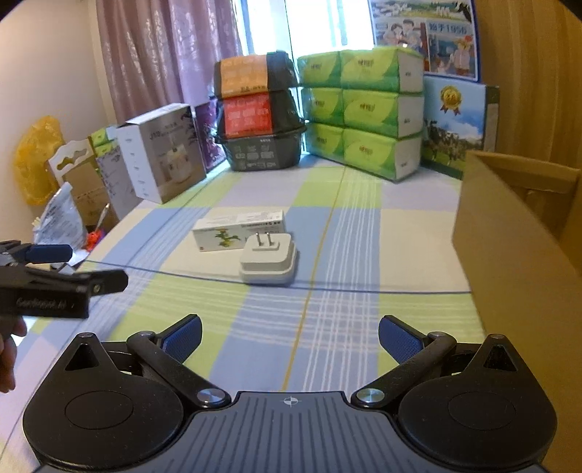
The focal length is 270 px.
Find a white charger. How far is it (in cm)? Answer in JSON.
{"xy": [269, 255], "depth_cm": 30.5}
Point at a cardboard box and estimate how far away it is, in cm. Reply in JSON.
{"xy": [520, 255], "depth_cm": 15.1}
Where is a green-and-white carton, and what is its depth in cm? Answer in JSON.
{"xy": [386, 114], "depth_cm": 40.6}
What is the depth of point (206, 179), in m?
0.595
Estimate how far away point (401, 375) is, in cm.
6.4
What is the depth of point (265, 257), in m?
0.303
